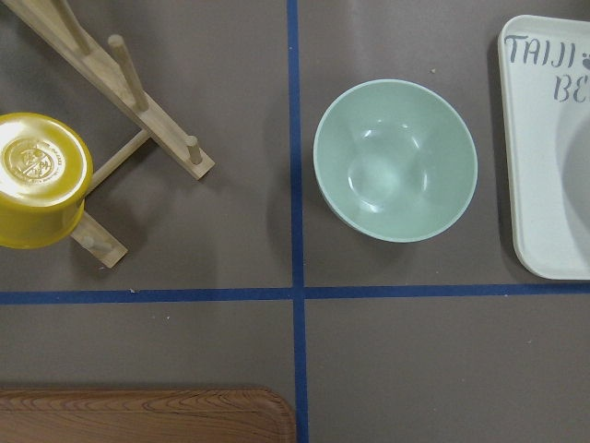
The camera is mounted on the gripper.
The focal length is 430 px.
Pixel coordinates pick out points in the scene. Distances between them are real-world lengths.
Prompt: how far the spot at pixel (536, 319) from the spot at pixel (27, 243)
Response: Close to 41.9 centimetres.

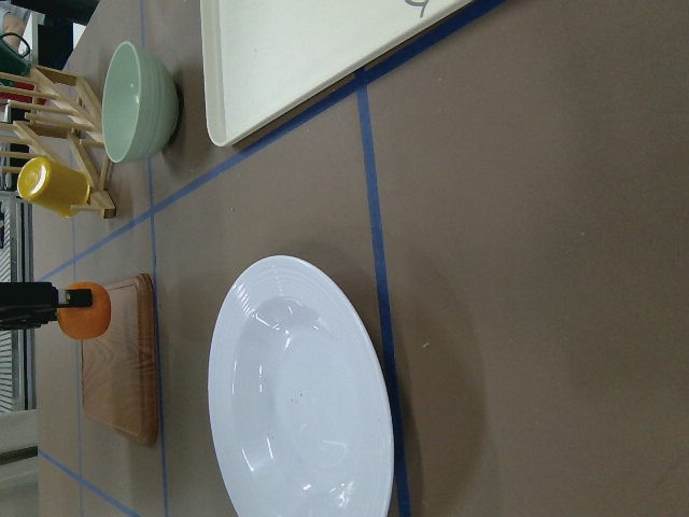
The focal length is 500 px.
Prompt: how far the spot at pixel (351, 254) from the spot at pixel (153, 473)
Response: Close to 46.6 centimetres.

